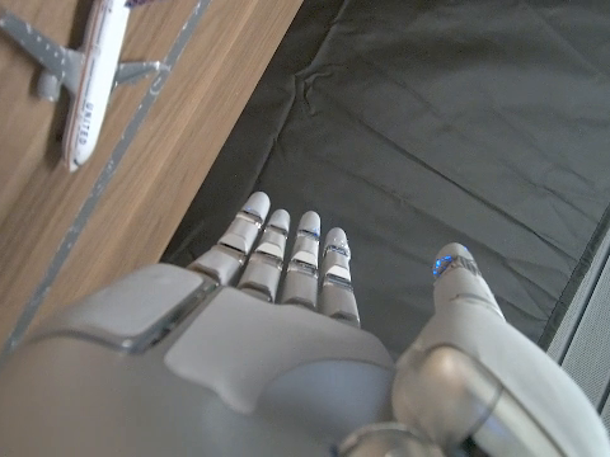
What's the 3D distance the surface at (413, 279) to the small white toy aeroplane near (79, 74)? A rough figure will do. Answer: 59 cm.
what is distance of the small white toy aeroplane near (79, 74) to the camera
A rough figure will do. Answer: 20 cm.
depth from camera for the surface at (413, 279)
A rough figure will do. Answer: 60 cm.
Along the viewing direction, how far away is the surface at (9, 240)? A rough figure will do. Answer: 23 cm.
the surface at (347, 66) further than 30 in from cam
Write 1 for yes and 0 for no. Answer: 0
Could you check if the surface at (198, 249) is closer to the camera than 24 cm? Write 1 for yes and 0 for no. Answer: 0
